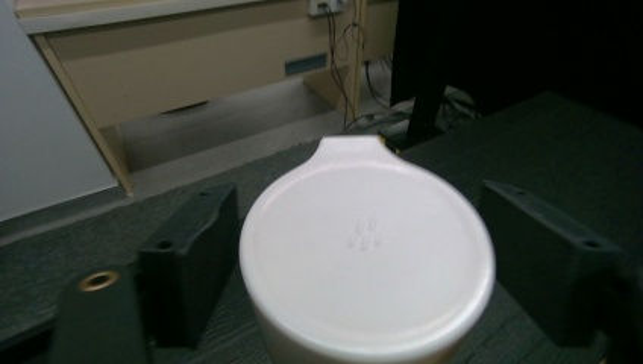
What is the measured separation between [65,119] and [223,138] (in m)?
0.73

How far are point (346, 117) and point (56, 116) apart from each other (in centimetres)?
132.6

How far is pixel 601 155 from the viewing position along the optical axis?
31.8 centimetres

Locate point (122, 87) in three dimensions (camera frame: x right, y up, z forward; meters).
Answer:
(-0.756, 0.361, 1.244)

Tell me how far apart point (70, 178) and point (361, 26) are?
4.588ft

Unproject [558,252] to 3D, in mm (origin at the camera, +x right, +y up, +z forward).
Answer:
(52, -15, 71)

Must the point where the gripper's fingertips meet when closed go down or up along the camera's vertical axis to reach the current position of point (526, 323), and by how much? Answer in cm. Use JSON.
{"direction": "down", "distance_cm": 7.9}

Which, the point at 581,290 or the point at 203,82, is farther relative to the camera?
the point at 203,82

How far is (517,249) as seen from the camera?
0.08 metres

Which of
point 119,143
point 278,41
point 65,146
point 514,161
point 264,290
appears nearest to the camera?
point 264,290

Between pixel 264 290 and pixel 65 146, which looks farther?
pixel 65 146

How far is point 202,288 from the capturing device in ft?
0.25

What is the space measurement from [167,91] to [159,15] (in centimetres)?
30.2

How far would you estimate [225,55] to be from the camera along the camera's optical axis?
4.475ft

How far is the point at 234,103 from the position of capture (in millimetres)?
2074

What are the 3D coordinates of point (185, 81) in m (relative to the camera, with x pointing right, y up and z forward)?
(-0.555, 0.415, 1.351)

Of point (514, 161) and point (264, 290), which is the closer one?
point (264, 290)

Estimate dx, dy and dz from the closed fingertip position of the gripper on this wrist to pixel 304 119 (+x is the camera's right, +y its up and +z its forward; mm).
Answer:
(-108, 378, 1838)

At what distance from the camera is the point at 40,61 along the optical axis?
1049mm

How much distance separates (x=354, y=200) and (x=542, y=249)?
44 millimetres

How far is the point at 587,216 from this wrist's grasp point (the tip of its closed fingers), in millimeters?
256

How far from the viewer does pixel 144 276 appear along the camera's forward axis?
0.224 feet

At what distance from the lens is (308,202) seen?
0.260ft

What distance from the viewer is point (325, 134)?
6.007ft

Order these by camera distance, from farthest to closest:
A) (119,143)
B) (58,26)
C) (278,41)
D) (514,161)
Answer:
1. (119,143)
2. (278,41)
3. (58,26)
4. (514,161)

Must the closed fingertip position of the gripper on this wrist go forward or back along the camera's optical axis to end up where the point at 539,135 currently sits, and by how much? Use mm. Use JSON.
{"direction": "forward", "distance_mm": 233}

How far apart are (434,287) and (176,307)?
5.3 cm
